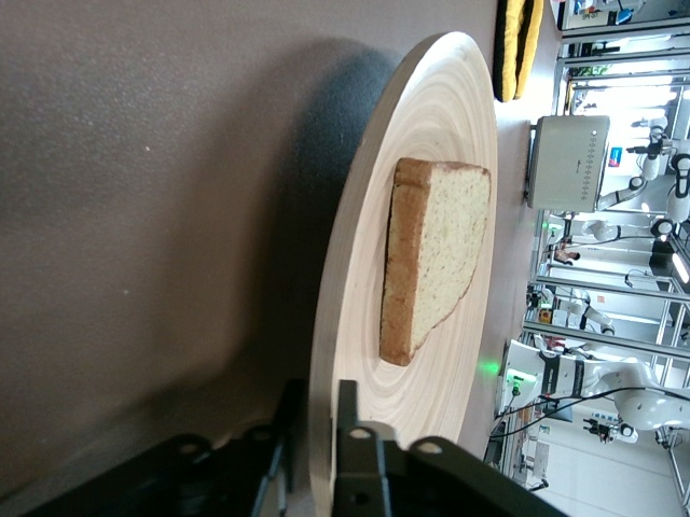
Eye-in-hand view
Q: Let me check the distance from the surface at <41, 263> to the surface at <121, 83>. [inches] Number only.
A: 1.8
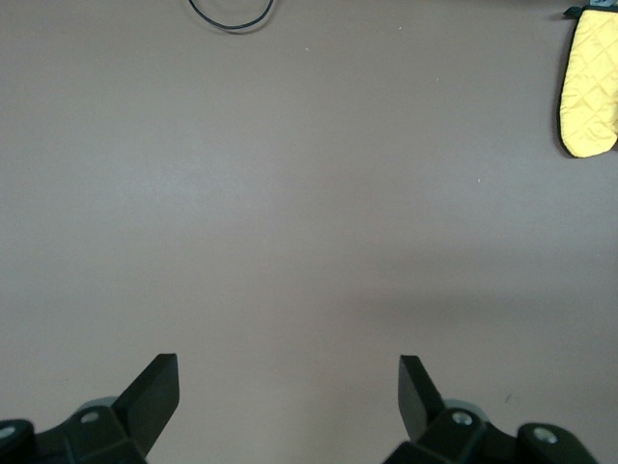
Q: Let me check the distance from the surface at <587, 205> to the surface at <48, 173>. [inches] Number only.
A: 35.5
